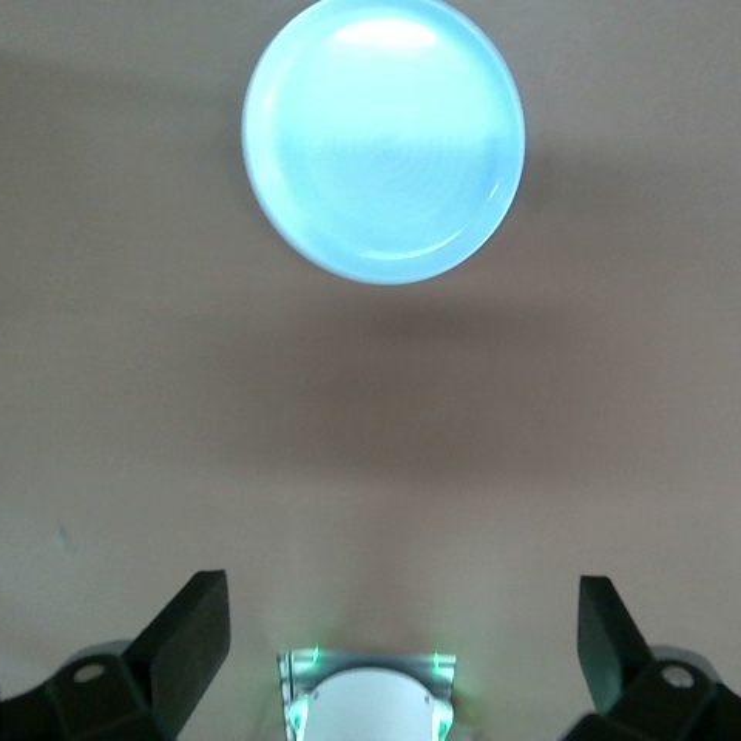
### Is it an upward or downward move in the gripper's image to point at the pale blue plate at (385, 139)?
up

### How far ahead, along the approach direction, is the pale blue plate from the gripper fingers (mm)? Number only.
269

